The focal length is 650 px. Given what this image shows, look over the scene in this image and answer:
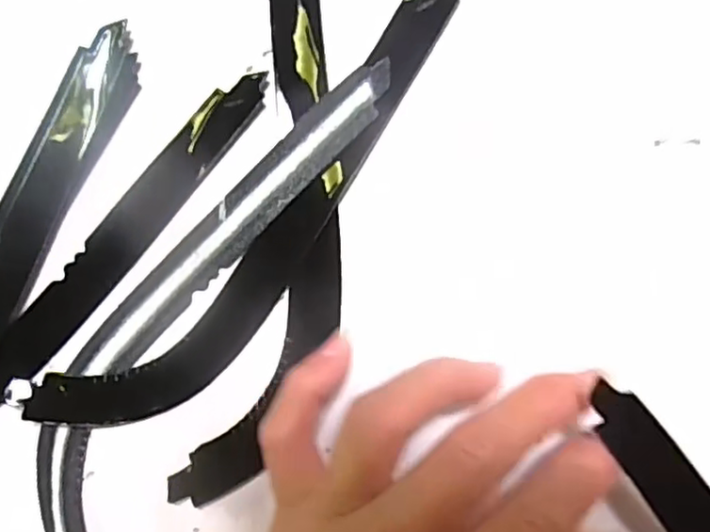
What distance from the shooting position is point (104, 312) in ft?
0.737

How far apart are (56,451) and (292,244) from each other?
0.112 meters

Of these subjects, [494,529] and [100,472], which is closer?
[494,529]

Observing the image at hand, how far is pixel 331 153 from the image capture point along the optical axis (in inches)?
8.49

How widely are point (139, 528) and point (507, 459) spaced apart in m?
0.132

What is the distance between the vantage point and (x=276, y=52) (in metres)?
0.223

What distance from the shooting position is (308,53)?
223 mm

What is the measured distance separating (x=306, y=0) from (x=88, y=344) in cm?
14.2

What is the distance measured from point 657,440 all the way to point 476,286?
0.075 meters

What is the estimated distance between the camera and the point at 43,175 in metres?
0.222

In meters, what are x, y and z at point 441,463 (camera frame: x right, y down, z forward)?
(0.022, 0.053, 0.176)

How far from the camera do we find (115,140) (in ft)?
0.736

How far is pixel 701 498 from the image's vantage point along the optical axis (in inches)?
7.08

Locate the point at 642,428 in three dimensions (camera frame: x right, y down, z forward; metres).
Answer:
(0.074, 0.043, 0.179)

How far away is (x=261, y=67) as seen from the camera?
0.730 ft

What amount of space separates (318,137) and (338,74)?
0.93 inches

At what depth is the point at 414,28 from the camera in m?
0.220

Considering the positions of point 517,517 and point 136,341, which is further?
point 136,341

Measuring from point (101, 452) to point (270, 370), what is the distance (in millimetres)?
69

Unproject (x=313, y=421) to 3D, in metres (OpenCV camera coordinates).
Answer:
(-0.013, 0.048, 0.200)

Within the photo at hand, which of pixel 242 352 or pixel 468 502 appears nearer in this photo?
pixel 468 502
